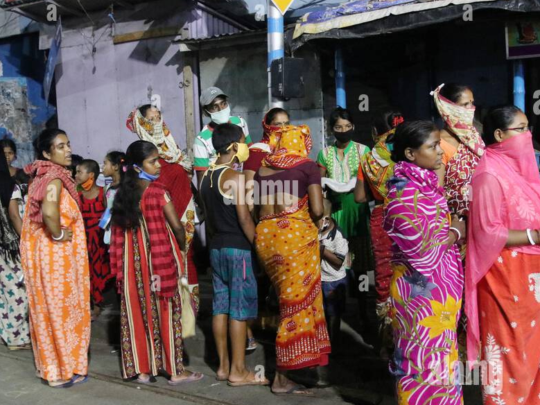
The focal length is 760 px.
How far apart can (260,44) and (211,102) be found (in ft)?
9.90

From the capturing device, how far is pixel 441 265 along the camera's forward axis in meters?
3.94

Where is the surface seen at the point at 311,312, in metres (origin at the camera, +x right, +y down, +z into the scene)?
(0.29, 0.77, 5.32)

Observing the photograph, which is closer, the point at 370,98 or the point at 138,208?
the point at 138,208

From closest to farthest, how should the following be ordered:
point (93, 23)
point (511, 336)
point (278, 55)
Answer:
point (511, 336) < point (278, 55) < point (93, 23)

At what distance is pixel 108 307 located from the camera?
7933 millimetres

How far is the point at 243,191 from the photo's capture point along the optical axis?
17.5 ft

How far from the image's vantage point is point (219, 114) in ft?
23.0

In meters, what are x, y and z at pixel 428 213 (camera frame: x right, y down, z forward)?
(0.80, 0.06, 3.86)

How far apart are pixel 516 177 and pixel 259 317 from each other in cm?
327

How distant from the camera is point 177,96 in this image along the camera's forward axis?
10.8 meters

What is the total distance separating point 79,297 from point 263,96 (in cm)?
464

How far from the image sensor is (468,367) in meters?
4.17

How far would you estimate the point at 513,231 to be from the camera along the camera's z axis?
3.90 m

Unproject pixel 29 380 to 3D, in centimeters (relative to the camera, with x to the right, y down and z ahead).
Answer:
(-195, 144, 609)

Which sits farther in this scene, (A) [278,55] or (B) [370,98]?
(B) [370,98]

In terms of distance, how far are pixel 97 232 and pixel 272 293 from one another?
2.26 metres

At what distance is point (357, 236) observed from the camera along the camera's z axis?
6879mm

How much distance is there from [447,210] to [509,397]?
1.05m

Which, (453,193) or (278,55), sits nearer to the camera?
(453,193)

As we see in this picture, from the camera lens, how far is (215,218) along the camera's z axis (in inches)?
218

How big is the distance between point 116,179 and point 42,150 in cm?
177

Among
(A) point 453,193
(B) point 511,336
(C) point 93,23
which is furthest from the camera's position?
(C) point 93,23
